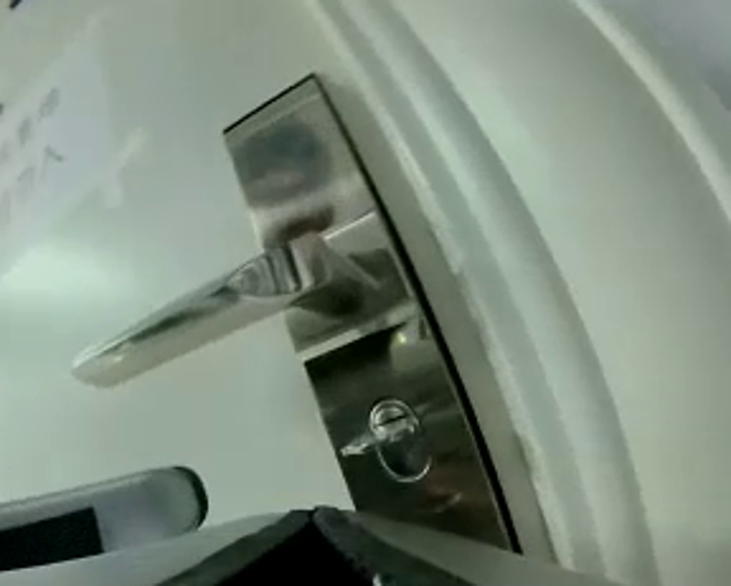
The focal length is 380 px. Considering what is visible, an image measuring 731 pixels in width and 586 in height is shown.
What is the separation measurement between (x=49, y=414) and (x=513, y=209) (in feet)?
1.157

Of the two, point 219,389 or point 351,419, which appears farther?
point 219,389

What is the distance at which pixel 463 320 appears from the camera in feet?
0.578

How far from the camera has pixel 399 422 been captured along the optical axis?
166mm

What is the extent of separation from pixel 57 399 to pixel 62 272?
10.6cm

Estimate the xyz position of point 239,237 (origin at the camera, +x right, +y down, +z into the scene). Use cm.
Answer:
(-7.2, -3.3, 21.4)

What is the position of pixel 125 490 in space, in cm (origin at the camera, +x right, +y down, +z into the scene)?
(-6.7, 5.7, 8.7)

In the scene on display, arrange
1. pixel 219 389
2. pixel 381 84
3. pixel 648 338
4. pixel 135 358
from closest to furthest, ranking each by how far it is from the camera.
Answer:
1. pixel 648 338
2. pixel 135 358
3. pixel 381 84
4. pixel 219 389

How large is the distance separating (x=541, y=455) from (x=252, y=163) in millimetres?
206

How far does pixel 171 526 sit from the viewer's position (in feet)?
0.305

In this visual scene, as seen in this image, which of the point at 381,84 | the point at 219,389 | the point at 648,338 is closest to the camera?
the point at 648,338

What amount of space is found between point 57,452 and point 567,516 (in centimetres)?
34.8

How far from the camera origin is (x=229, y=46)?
24.0 cm

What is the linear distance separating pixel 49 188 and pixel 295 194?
0.262m

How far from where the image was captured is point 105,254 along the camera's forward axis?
9.60 inches

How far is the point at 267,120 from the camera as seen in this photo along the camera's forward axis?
0.216 m

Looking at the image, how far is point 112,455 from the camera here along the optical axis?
0.219m

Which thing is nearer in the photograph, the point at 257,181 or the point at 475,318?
the point at 475,318

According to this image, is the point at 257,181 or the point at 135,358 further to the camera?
the point at 257,181

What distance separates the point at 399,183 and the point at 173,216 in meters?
0.147

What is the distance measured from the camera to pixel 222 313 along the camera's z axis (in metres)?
0.135

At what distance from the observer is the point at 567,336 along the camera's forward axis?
135 mm

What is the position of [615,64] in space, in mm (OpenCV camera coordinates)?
(96, -86, 126)
